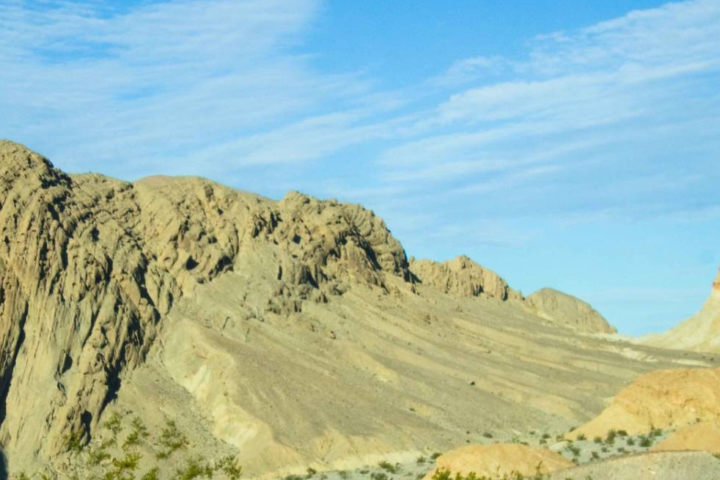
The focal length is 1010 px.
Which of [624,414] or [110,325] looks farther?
[110,325]

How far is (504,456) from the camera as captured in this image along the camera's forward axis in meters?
44.2

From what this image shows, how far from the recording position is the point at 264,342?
7817 cm

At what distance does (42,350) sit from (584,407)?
4193 centimetres

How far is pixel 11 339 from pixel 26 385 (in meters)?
3.73

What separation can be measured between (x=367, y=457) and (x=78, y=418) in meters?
19.8

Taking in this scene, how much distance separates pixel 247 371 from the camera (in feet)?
233

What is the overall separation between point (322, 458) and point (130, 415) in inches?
552

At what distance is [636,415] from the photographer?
61.4m

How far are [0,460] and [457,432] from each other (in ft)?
102

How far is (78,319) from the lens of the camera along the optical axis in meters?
72.7

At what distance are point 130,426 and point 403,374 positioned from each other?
23.5 m

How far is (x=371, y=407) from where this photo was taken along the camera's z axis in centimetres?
7129

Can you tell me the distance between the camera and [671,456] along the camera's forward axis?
42130 millimetres

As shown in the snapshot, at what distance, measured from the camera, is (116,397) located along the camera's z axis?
6939 cm

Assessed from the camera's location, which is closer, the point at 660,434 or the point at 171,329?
the point at 660,434

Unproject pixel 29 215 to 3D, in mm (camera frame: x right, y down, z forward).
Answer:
(-25403, -1887, 76020)

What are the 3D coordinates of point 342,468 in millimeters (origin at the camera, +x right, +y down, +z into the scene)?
(-1127, 14283, 62439)

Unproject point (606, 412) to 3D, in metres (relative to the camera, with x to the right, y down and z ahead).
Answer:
(15.13, 10.69, 63.48)

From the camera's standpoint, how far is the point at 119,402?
6884cm
